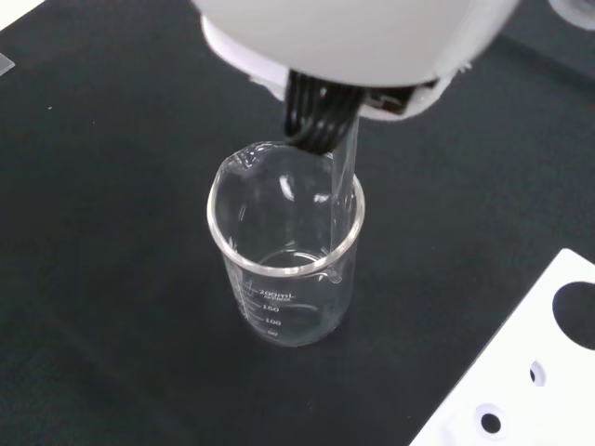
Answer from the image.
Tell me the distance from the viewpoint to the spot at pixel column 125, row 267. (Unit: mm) About 340 mm.
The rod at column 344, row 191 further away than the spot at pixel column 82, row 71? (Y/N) N.
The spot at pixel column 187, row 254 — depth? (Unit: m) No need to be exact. About 0.34 m.
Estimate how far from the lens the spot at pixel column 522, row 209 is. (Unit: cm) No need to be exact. About 35 cm.
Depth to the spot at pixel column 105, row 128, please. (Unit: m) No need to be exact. About 0.40 m.
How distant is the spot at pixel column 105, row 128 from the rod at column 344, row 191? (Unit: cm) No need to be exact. About 22 cm.
